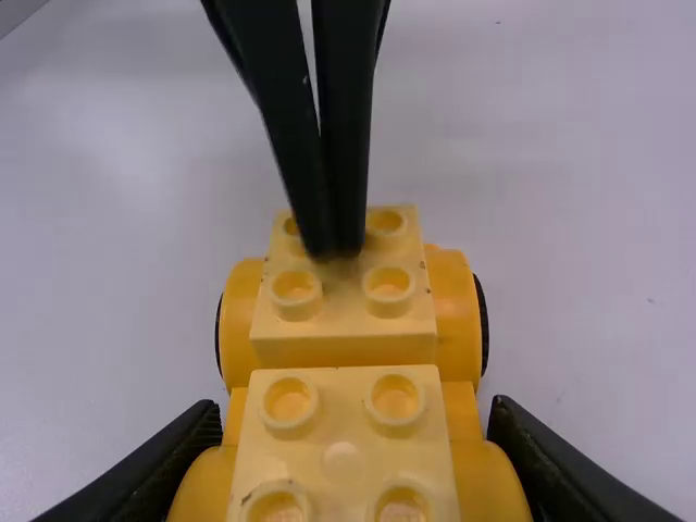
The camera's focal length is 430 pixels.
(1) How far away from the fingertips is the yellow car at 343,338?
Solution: 3.4cm.
